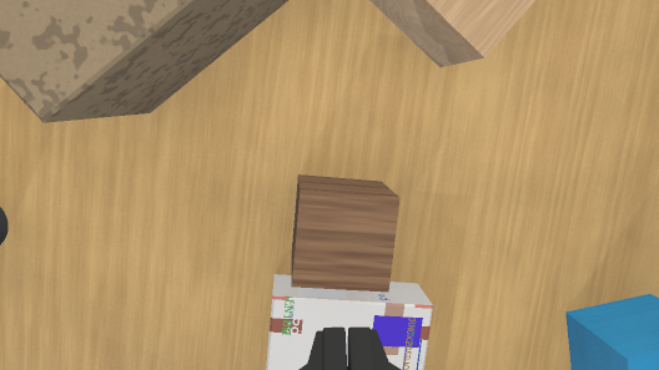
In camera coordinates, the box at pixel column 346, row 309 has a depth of 17.9 cm.
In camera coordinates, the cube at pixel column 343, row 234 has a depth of 16.4 cm.
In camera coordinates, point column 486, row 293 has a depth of 20.9 cm.
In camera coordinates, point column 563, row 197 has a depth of 20.4 cm.
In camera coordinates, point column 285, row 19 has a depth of 18.3 cm.
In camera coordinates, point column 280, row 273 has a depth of 20.0 cm.
